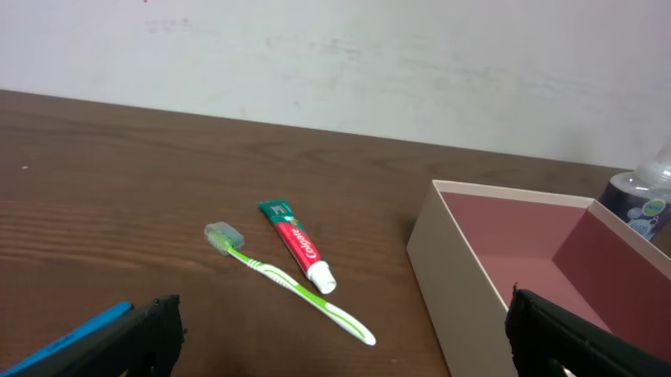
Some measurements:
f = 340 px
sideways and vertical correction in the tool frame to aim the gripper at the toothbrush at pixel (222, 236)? left: 11.0 cm, down: 11.2 cm
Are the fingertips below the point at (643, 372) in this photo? no
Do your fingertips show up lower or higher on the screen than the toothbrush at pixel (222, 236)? lower
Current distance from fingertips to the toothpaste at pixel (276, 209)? 28.9 cm
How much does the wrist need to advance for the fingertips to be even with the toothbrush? 20.2 cm
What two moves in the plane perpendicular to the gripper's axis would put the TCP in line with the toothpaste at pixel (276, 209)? left: 6.8 cm, down: 11.4 cm
